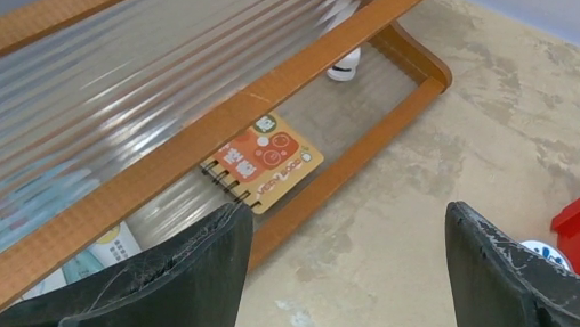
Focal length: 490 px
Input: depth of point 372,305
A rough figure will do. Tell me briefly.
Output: It's about 41 cm away.
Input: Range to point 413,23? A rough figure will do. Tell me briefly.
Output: About 57 cm from the camera.
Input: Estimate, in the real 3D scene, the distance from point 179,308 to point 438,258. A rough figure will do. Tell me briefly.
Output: That's roughly 38 cm.
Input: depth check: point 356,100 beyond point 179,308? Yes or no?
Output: yes
